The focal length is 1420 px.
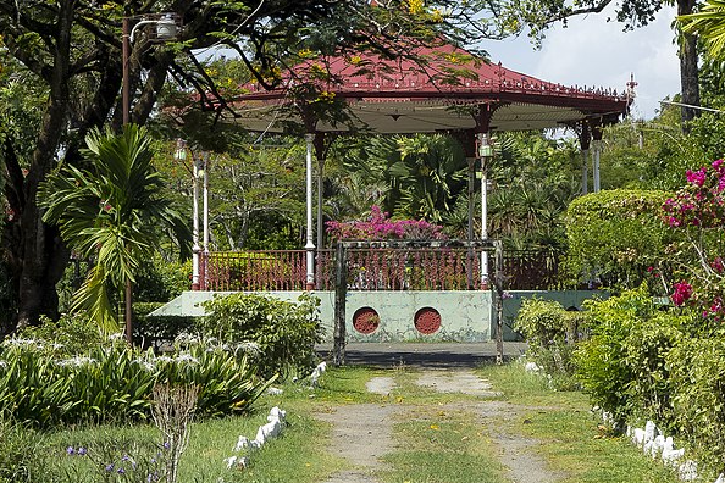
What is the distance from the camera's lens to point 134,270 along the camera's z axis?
657 inches

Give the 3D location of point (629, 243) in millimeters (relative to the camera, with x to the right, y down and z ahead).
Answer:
(3740, 25, 19808)

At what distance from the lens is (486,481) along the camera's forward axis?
1064 cm

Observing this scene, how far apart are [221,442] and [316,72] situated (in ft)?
33.0

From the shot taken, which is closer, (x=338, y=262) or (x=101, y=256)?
(x=101, y=256)

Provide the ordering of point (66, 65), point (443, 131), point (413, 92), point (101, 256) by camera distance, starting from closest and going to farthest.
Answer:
point (101, 256)
point (66, 65)
point (413, 92)
point (443, 131)

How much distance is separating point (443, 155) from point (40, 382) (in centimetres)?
2127

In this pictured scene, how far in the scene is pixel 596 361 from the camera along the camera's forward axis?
12724 millimetres

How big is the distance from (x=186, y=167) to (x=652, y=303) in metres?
24.9

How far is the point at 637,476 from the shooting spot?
10536 millimetres

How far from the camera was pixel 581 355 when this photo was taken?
13.5 m

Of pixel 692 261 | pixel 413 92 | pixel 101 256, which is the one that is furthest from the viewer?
pixel 413 92

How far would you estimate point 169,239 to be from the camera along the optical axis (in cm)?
1753

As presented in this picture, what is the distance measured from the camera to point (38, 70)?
21.1 m

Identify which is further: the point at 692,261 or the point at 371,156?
the point at 371,156

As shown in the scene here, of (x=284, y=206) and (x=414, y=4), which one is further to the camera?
(x=284, y=206)

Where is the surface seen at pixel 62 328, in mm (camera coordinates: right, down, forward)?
(-3586, 1038, 17141)

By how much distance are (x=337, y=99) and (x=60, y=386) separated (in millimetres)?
10976

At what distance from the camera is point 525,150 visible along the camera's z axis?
121ft

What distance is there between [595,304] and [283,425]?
3.29 m

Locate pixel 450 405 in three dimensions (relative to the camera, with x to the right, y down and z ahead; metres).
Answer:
(1.00, 1.84, 16.02)

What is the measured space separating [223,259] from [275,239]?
10536 mm

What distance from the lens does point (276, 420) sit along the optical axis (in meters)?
13.0
